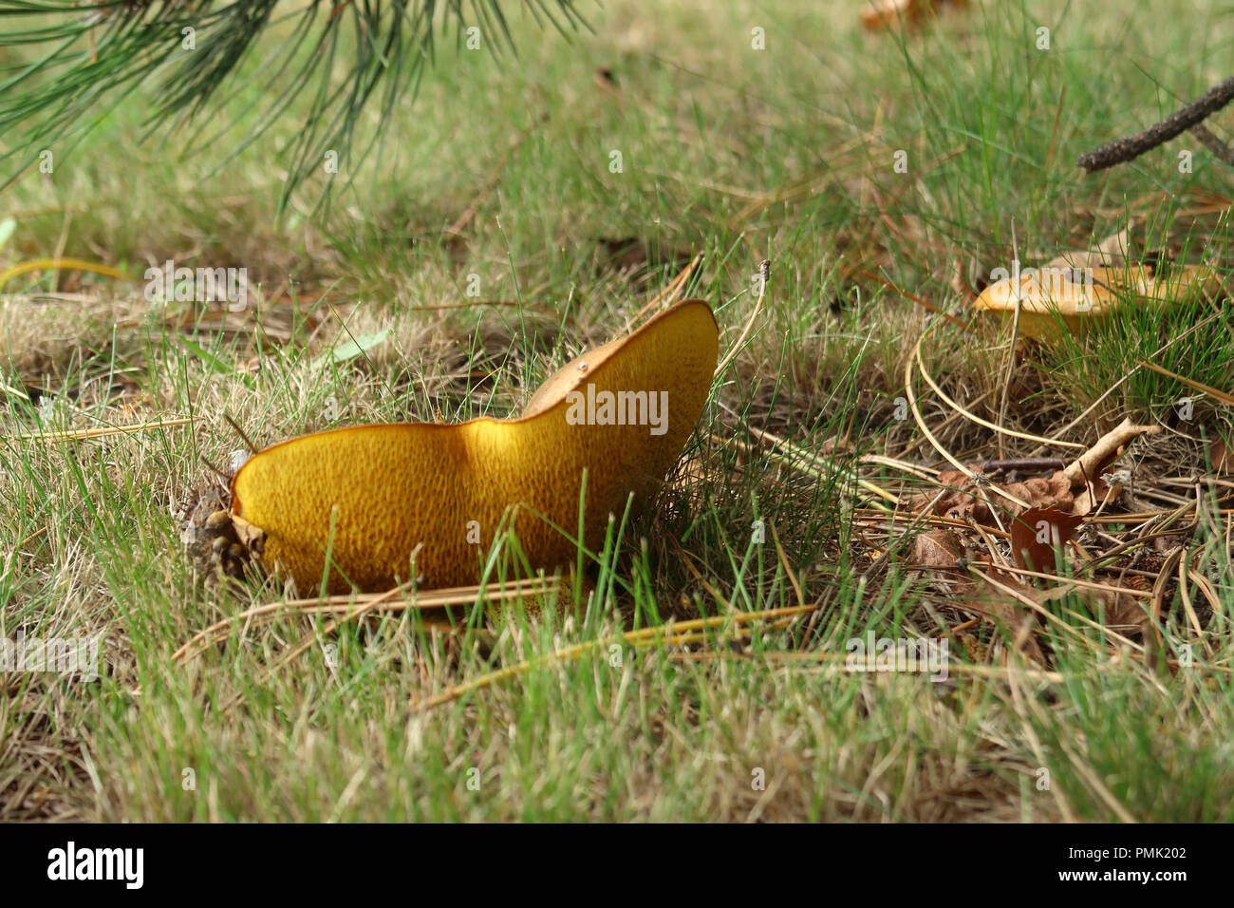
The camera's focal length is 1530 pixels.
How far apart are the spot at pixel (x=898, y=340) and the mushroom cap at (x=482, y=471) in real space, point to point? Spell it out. eighteen centimetres
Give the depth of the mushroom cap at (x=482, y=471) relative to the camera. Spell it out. thirty centimetres
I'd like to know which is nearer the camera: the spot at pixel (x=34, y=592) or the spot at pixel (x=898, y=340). the spot at pixel (x=34, y=592)
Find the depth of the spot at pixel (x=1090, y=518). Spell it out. thirty-seven centimetres
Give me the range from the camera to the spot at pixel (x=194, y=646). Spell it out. thirty-two centimetres
